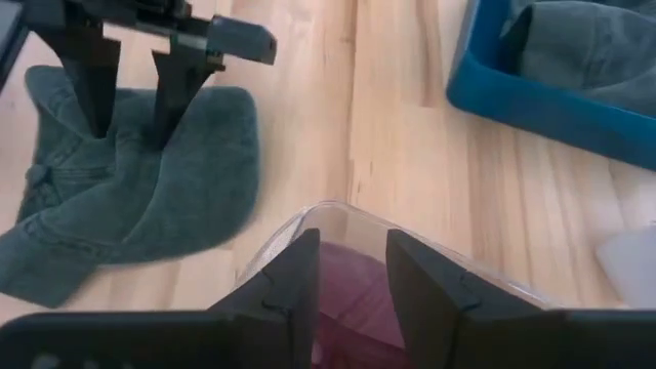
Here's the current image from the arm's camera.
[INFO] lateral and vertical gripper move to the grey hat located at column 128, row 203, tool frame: Left: 0.16 metres, down: 0.05 metres
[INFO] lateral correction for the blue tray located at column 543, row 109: Right
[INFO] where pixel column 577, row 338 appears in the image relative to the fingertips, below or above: Below
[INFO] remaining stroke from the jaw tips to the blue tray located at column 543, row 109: 0.20 metres
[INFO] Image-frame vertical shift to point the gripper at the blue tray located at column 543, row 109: Up
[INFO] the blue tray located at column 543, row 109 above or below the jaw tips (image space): Above
